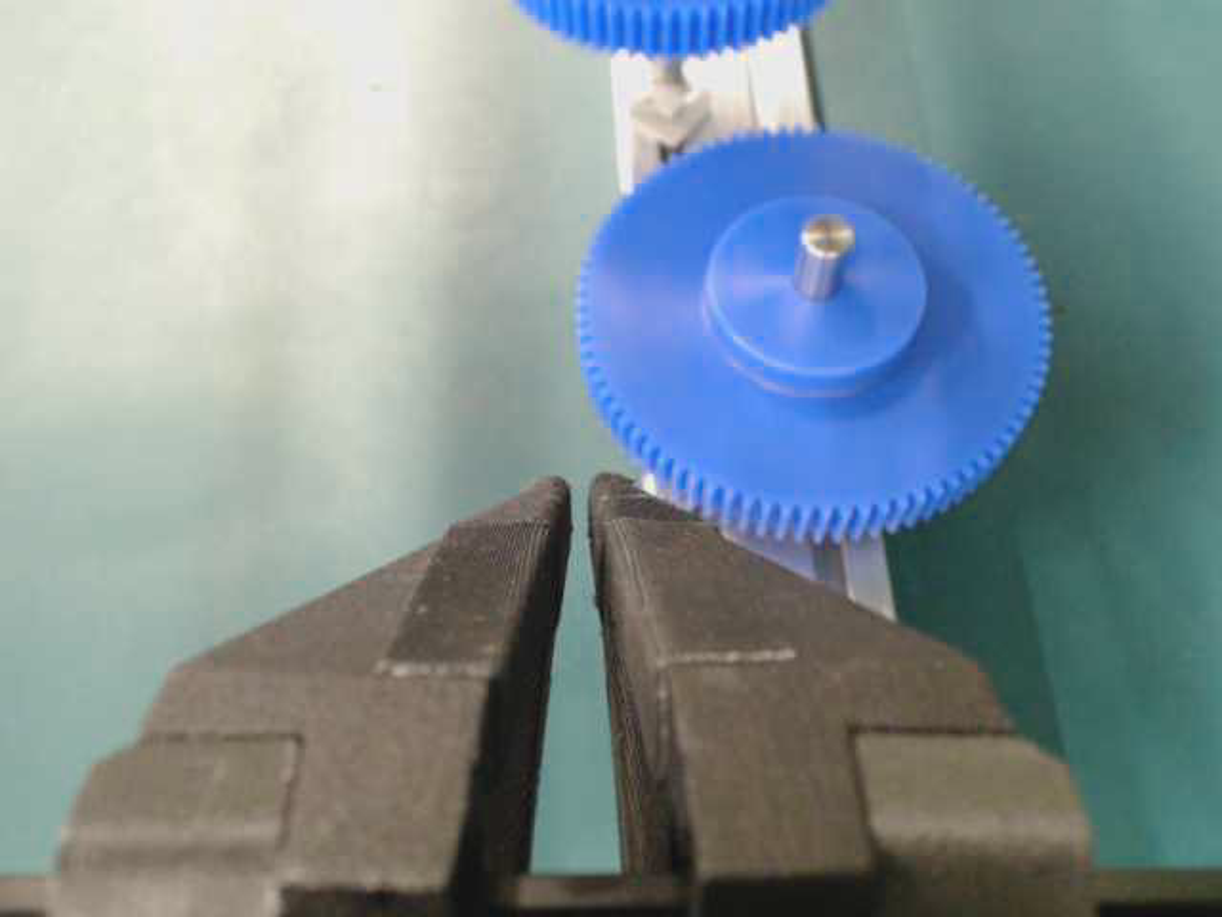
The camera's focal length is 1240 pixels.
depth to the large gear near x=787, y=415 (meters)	0.30
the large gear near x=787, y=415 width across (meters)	0.12
